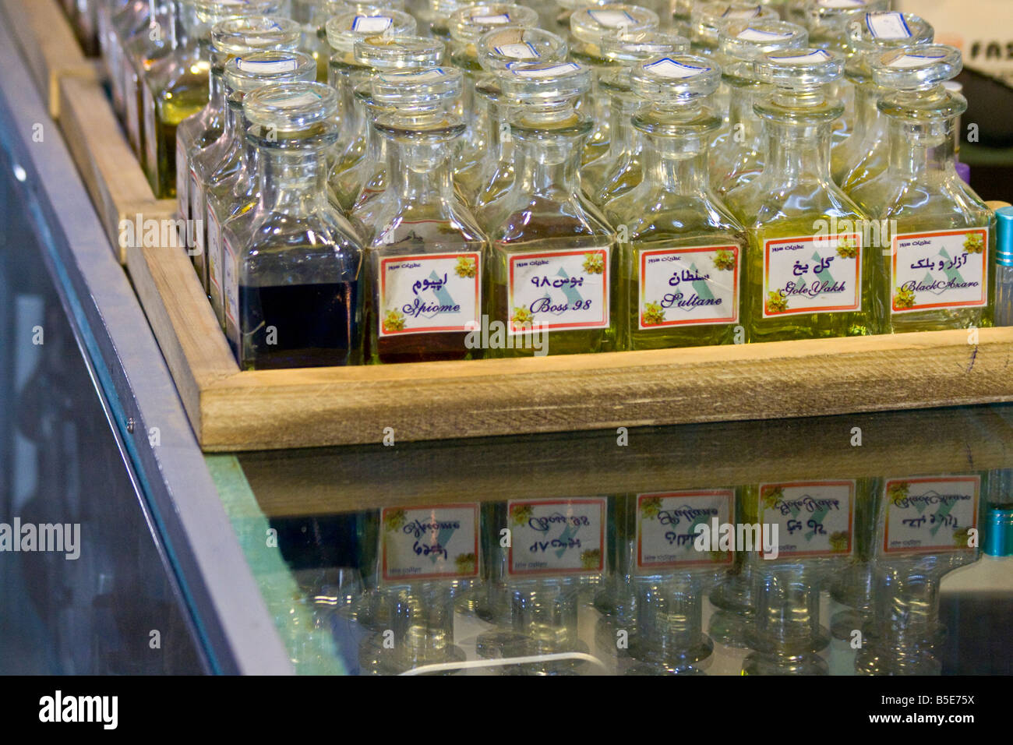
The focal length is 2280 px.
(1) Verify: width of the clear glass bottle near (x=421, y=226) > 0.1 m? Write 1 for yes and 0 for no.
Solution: 0
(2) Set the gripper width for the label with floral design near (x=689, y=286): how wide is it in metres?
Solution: 0.053 m
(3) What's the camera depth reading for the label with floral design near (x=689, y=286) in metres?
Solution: 1.208 m
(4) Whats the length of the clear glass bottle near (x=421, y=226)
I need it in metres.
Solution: 0.151 m
